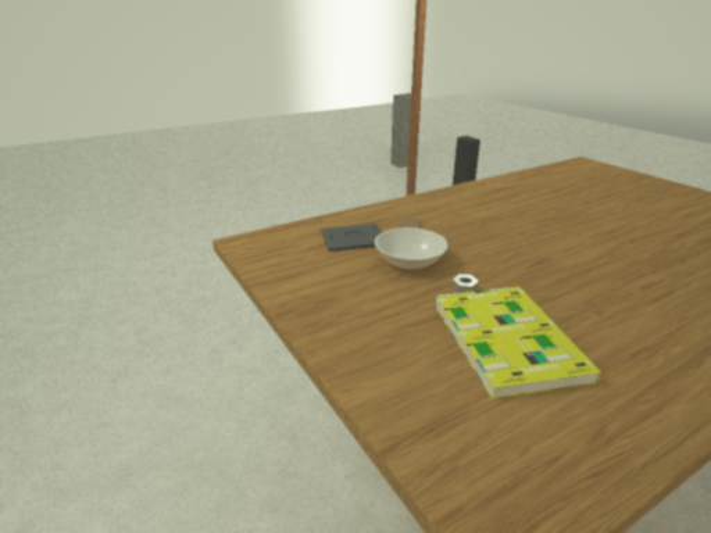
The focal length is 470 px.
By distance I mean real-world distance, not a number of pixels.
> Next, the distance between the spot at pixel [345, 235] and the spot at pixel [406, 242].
14.3 cm
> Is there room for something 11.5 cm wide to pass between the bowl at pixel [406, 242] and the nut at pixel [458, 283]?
No
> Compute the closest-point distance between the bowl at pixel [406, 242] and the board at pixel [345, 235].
2.4 cm
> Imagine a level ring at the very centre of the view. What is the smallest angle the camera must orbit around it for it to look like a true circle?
61°
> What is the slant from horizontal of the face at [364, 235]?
3°
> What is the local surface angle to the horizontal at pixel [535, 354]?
0°
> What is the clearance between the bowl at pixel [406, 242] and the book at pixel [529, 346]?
9.4 cm
